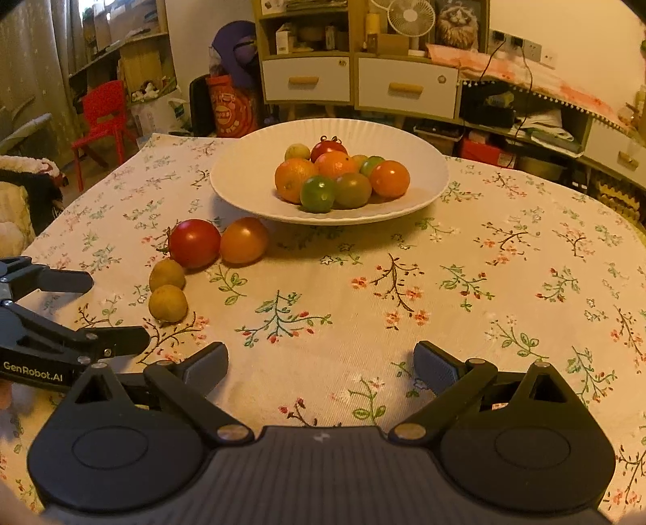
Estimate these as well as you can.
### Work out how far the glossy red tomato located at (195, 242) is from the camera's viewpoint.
Looks like 19.9 cm.

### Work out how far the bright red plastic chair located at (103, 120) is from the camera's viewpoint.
Looks like 115.7 cm.

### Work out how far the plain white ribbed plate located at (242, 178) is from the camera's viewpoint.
Looks like 25.1 cm.

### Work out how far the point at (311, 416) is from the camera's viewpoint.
Looks like 13.2 cm.

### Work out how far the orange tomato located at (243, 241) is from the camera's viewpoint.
Looks like 20.2 cm.

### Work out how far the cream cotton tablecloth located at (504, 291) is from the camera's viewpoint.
Looks like 17.7 cm.

